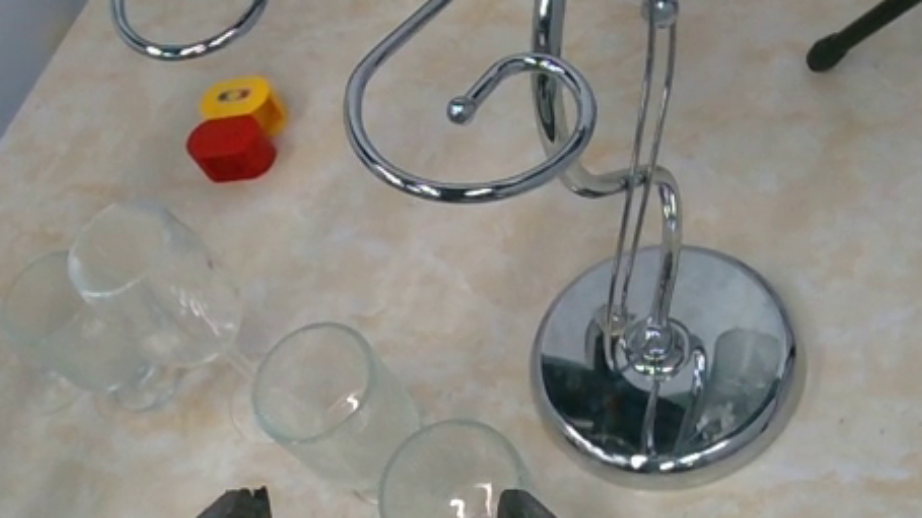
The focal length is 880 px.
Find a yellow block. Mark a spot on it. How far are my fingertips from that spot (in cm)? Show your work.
Where the fingertips would meet: at (377, 507), depth ≈ 14.9 cm
Yellow block: at (240, 96), depth ≈ 68.3 cm
Forward = object depth - fingertip depth = 68.3 - 14.9 = 53.4 cm
Right of the fingertips ≈ -12.1 cm
Down from the fingertips ≈ -24.6 cm
Total distance = sqrt(forward^2 + right^2 + down^2) = sqrt(53.4^2 + (-12.1)^2 + (-24.6)^2) = 60.0 cm
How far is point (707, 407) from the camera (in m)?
0.463
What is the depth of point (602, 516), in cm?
47.5
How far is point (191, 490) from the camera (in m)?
0.576
